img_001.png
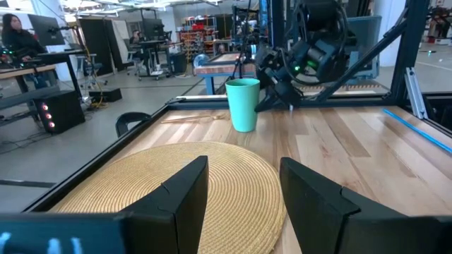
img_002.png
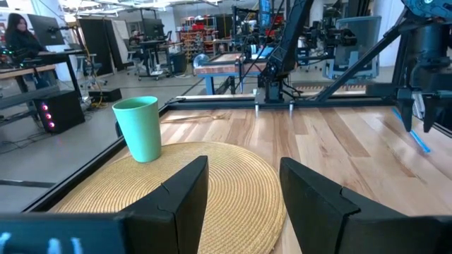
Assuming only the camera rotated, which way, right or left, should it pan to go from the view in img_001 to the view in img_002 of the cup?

right

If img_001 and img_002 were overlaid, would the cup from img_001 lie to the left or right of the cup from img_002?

right

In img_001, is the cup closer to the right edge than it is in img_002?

yes

